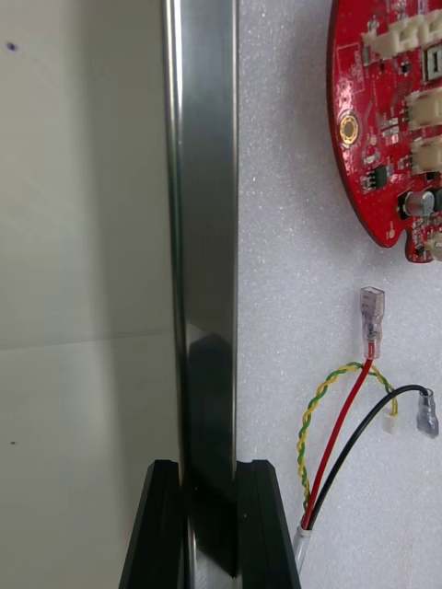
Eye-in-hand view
What is the depth value of the point at 28,287?
a. 54 mm
b. 111 mm
-> b. 111 mm
Report the depth value at the point at 337,282.
a. 537 mm
b. 144 mm
c. 278 mm
d. 1038 mm
-> b. 144 mm
Find the distance between the point at 124,282 and the camera.
a. 58 mm
b. 119 mm
-> b. 119 mm
From the camera, how far is the point at 44,185?
a. 104 mm
b. 204 mm
c. 399 mm
-> a. 104 mm
What's the distance to the point at 102,537 from the camera position?
a. 305 mm
b. 146 mm
c. 70 mm
-> b. 146 mm
Between the point at 373,409 and the point at 163,400, how far is it?
a. 101 mm
b. 54 mm
-> a. 101 mm
